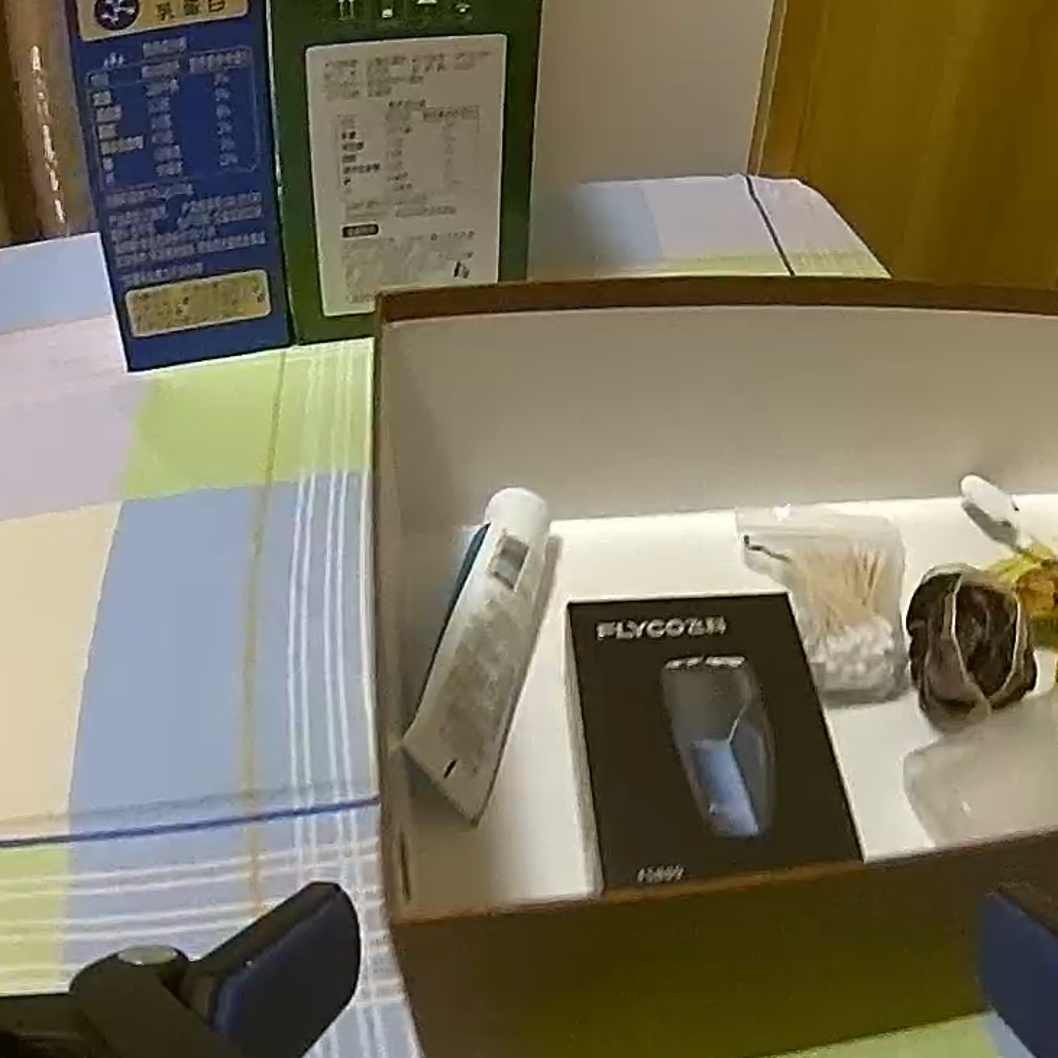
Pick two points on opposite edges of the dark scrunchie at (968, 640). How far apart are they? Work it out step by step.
True span: about 5.4 cm
Edge pixels: (952, 570), (984, 716)
Apparent span = sqrt((984 - 952)^2 + (716 - 570)^2) = 149 px
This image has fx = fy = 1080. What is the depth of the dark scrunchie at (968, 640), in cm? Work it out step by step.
Depth = focal length * true span / apparent span = 1080 * 5.4 / 149 = 39.1 cm
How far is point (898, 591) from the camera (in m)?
0.43
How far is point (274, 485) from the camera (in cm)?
45.6
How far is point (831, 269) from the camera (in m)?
0.64
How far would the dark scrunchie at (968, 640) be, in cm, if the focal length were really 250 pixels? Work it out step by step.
Depth = focal length * true span / apparent span = 250 * 5.4 / 149 = 9.1 cm
